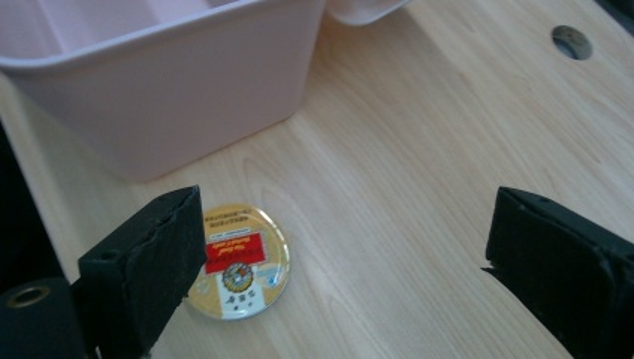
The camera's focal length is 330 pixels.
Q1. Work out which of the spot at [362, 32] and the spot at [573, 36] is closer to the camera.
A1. The spot at [362, 32].

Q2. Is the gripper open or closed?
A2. The gripper is open.

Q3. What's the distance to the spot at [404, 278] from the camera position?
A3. About 23.4 cm.

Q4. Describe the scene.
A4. A pale pink plastic bin and a round gold tin with a red label sit on a light wood-grain surface. Two dark gripper fingers reach in from the left and right edges, and there is a round hole in the surface at the upper right.

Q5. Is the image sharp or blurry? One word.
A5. Blurry

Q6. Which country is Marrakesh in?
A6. Morocco

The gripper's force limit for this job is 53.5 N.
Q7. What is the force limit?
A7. 53.5 N

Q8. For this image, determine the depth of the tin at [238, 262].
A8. About 19.7 cm.

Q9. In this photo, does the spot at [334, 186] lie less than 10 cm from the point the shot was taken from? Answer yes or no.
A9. No.

